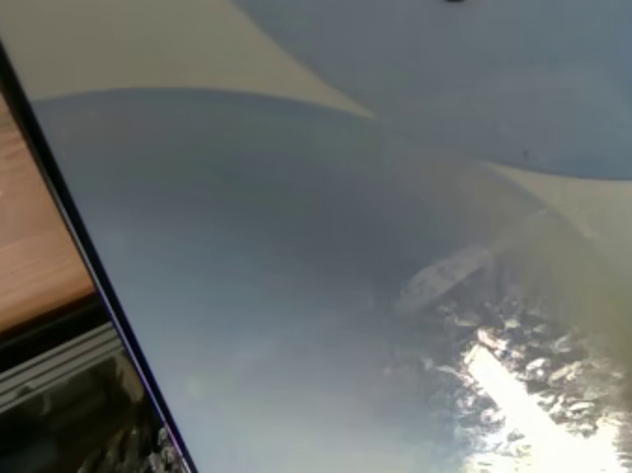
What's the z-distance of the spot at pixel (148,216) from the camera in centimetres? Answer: 6.7
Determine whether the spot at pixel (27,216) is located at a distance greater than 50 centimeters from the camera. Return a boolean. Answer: False
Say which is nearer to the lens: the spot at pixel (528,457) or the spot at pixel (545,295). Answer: spot at pixel (545,295)
